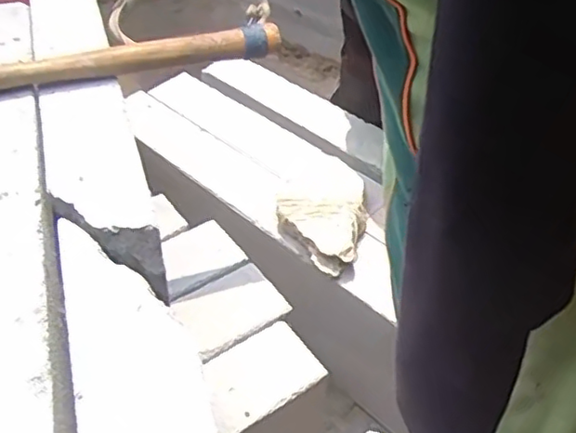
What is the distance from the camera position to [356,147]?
832 mm

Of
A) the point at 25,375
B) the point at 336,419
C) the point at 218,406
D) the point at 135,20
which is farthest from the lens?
the point at 135,20

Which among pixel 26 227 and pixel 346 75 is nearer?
pixel 26 227

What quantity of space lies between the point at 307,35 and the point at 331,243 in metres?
0.838

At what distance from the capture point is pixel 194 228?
2.333ft

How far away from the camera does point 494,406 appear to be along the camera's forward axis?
189 millimetres

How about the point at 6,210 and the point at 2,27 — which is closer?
the point at 6,210

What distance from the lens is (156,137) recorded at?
3.025ft

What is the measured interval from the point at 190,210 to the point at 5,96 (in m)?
0.256

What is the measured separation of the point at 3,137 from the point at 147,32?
720 mm

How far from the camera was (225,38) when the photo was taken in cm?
59.4

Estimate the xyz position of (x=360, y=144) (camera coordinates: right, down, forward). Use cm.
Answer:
(9.5, -9.5, 83.6)

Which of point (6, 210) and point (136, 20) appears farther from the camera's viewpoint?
point (136, 20)

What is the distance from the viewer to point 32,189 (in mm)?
461

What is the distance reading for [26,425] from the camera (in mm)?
331

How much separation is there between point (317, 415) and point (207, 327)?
224mm

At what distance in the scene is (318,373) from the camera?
1.963 ft

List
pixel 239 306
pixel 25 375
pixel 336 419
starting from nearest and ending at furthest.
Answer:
pixel 25 375 < pixel 239 306 < pixel 336 419

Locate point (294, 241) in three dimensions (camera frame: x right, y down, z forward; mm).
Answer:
(7, 27, 696)

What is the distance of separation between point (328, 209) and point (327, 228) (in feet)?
0.083

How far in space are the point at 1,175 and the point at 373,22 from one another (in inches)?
13.08

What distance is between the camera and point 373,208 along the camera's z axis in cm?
73.5

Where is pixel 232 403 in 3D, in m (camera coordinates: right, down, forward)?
(-0.050, 0.167, 0.573)
